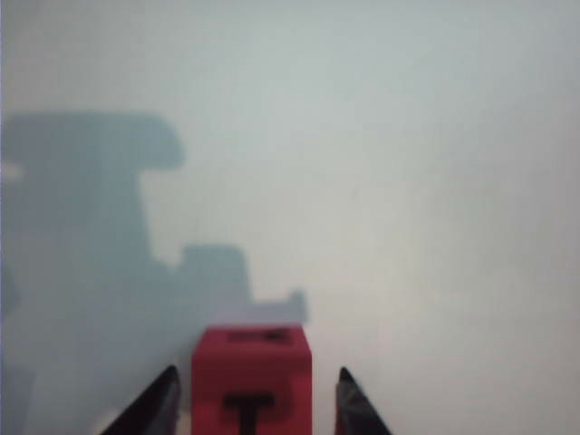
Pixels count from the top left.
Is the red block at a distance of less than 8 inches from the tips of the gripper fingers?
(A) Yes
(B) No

A

